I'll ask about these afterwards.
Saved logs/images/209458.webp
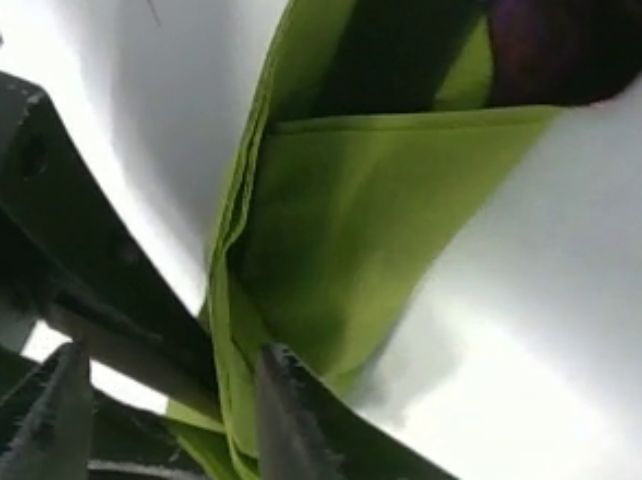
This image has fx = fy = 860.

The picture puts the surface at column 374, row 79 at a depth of 0.151 m.
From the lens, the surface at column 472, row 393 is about 0.177 m away.
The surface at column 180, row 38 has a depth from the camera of 0.194 m.
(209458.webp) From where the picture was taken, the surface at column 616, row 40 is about 0.121 m away.
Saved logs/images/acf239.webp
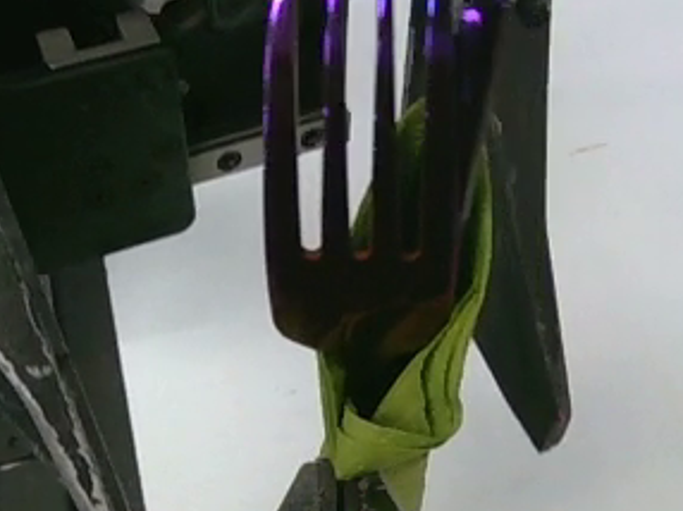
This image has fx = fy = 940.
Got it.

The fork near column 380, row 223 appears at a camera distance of 0.121 m.
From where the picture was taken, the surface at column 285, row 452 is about 0.526 m away.
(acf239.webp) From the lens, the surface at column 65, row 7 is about 0.179 m away.
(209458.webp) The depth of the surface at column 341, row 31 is 0.149 m.
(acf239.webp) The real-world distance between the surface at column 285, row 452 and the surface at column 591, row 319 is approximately 0.197 m.
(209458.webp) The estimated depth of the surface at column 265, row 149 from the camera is 0.168 m.
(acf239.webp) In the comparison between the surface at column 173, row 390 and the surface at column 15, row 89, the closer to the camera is the surface at column 15, row 89.
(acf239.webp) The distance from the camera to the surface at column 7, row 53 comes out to 0.180 m.
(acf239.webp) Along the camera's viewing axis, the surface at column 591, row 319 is 0.554 m out.
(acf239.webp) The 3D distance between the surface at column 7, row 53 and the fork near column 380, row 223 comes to 0.095 m.
